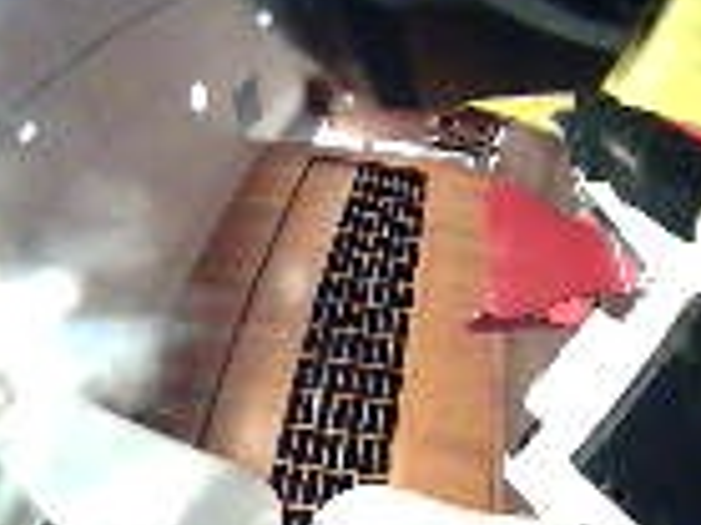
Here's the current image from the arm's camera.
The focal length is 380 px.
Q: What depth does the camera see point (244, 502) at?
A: 0.19 meters
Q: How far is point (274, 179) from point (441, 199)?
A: 1.47 meters
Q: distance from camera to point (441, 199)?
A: 3.43 meters
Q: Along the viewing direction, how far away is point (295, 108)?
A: 3.82 meters
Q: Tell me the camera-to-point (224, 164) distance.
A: 3.08 meters
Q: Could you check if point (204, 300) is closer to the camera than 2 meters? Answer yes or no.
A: no
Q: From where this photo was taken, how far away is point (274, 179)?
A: 3.49 meters
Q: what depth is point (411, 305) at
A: 2.77 meters
